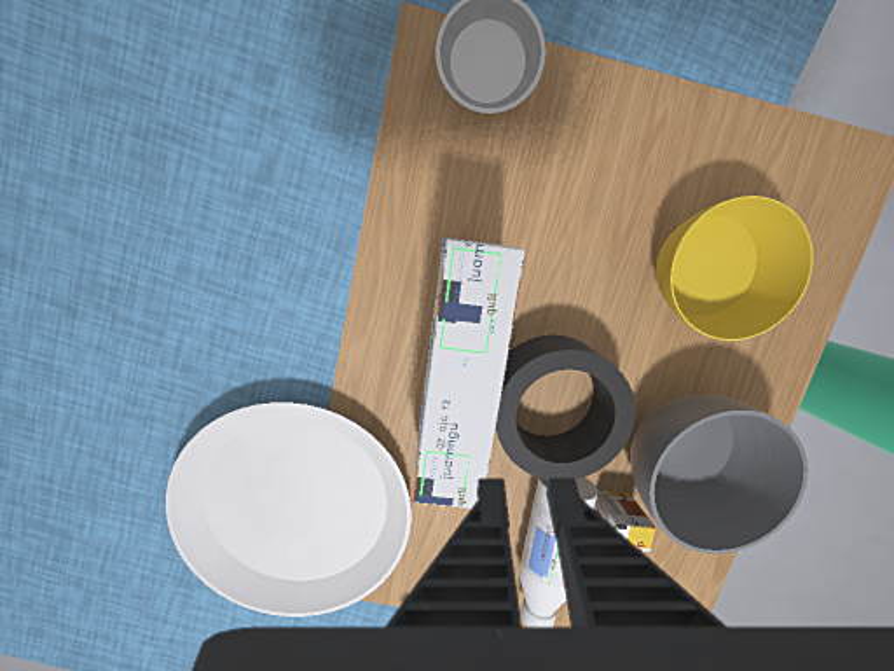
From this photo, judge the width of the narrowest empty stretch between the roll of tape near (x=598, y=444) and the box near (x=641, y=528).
5 cm
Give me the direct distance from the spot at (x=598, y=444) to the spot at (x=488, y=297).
16 cm
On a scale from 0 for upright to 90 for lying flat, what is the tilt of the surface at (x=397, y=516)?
48°
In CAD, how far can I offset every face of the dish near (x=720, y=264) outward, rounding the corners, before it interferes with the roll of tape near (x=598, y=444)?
6 cm
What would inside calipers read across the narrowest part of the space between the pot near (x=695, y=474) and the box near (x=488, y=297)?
13 cm
